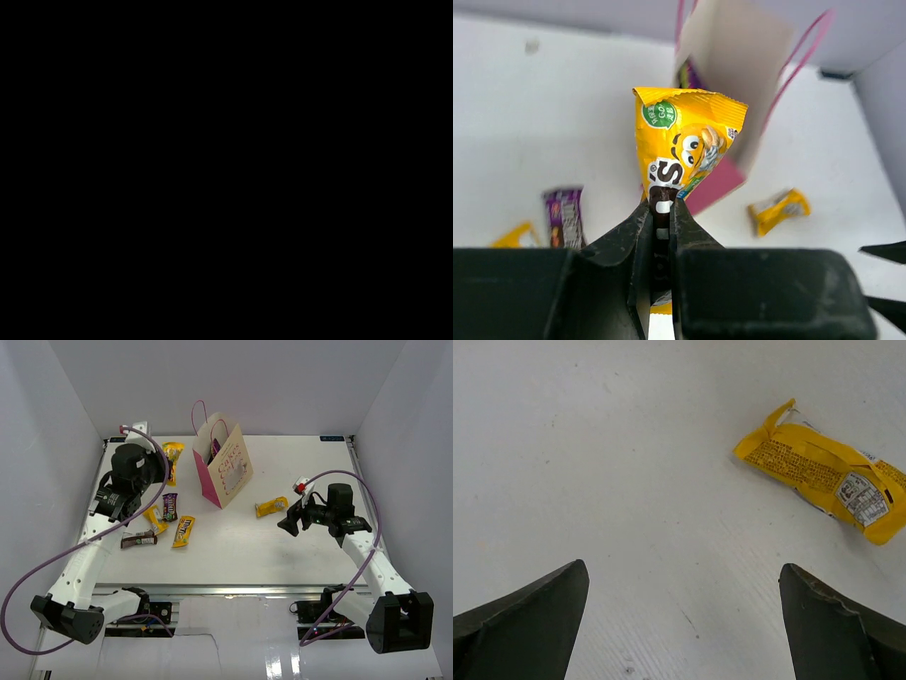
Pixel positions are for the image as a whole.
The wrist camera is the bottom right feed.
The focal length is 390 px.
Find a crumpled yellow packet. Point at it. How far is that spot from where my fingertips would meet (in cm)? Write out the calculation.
Where the fingertips would meet: at (683, 572), depth ≈ 14.9 cm
Crumpled yellow packet: at (827, 473), depth ≈ 27.3 cm
Ahead = object depth - fingertip depth = 27.3 - 14.9 = 12.4 cm
Right of the fingertips ≈ 9.7 cm
Down from the fingertips ≈ -5.5 cm
Straight-line distance = √(ahead² + right² + down²) = √(12.4² + 9.7² + (-5.5)²) = 16.7 cm
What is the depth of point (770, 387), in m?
0.31
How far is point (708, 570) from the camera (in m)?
0.29
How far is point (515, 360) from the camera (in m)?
0.34
